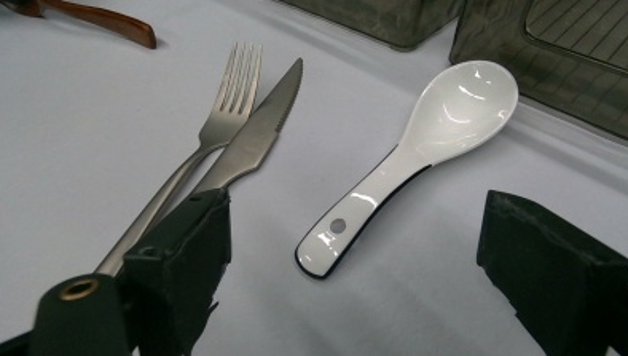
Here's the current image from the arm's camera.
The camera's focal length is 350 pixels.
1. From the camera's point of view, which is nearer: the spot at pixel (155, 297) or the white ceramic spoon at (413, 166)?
spot at pixel (155, 297)
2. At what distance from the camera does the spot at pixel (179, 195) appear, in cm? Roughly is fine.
16
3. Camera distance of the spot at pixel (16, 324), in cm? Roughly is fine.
12
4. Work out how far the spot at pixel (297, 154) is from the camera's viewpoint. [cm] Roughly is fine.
17
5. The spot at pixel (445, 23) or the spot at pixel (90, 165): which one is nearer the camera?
spot at pixel (90, 165)
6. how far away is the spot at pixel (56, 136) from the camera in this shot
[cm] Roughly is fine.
20
